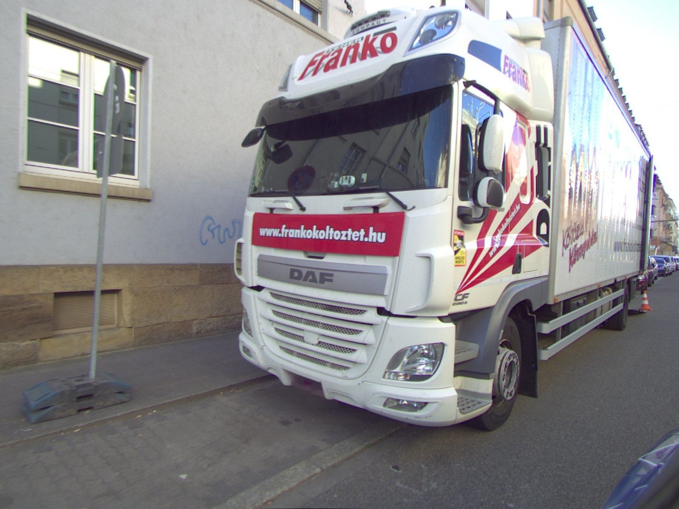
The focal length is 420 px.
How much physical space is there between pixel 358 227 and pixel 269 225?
105cm

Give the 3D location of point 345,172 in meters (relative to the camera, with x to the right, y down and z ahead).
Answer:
(0.05, -0.66, 3.56)

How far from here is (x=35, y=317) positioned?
4.62m

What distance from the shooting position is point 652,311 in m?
12.3

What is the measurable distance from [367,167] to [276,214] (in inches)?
41.3

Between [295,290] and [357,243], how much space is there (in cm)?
78

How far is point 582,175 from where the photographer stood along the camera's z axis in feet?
16.9

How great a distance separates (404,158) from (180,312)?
14.2ft

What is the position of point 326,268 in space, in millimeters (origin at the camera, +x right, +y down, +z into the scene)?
(-112, 108, 3424)

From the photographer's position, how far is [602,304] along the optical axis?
7.43m

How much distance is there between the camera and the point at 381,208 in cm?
312

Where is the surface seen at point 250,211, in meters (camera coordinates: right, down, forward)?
(-0.89, -0.41, 4.16)

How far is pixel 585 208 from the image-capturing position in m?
5.41

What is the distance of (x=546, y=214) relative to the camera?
4.43m

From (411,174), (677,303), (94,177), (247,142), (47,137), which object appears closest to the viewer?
(411,174)

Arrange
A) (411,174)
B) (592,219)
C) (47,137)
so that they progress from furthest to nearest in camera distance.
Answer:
(592,219) > (47,137) > (411,174)

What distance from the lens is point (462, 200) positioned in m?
3.05

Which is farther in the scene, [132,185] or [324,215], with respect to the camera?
[132,185]

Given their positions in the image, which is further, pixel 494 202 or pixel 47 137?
pixel 47 137

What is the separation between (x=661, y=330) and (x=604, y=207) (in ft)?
14.9

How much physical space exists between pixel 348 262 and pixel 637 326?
891 centimetres

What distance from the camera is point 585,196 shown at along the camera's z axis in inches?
212
